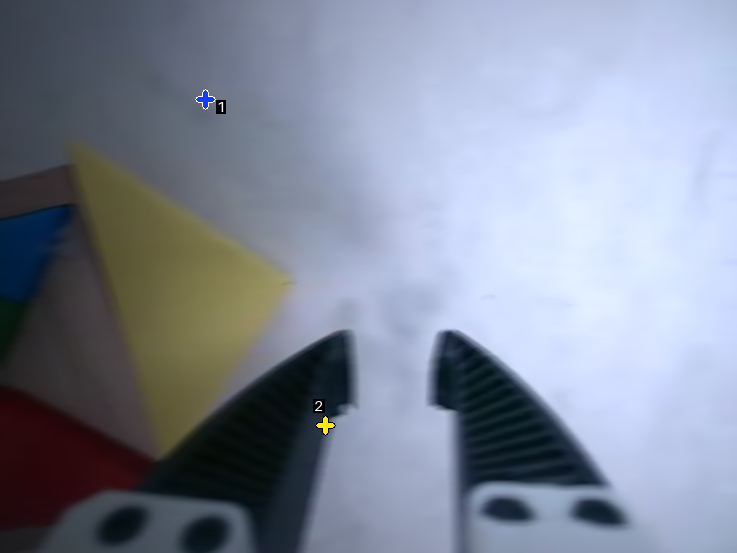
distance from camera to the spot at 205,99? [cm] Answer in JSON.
{"answer_cm": 15.7}
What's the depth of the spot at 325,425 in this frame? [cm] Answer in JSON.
{"answer_cm": 11.9}
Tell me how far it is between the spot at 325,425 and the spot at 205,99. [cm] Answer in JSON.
{"answer_cm": 10.2}
